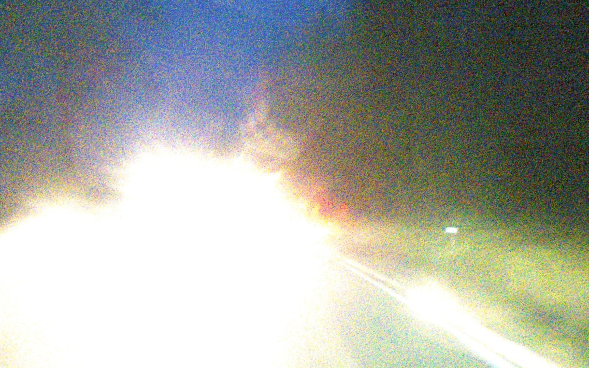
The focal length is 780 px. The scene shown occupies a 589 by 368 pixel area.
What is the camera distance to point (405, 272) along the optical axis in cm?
1744

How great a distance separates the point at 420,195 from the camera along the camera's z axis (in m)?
37.1

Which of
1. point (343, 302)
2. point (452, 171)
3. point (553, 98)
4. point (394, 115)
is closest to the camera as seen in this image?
point (343, 302)

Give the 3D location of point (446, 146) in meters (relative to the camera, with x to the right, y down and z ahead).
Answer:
(7.19, -1.72, 36.72)

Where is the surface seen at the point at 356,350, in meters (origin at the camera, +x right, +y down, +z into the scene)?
(0.68, 1.75, 8.51)

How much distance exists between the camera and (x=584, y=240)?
15410 millimetres

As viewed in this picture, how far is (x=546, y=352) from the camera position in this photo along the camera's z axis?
8.04 m

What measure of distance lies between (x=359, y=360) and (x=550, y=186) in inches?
628

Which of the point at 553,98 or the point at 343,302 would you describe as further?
the point at 553,98

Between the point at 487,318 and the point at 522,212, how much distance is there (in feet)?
43.9

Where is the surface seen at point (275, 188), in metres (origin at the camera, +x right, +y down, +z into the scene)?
(-0.56, 0.11, 23.27)

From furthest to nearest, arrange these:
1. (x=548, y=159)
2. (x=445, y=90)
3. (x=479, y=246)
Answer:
(x=445, y=90) > (x=548, y=159) > (x=479, y=246)

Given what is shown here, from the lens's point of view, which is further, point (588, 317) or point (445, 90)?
point (445, 90)

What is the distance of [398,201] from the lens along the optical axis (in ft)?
132

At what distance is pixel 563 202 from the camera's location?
1889 centimetres

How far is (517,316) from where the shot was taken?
31.8 feet

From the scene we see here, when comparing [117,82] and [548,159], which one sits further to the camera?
[117,82]

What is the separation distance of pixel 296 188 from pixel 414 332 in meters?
13.2

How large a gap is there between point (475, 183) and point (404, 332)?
2102 cm

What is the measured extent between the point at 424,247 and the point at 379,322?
44.9ft

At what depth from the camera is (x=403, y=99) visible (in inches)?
1640

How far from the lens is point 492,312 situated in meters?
10.6

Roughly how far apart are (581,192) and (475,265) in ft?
10.1
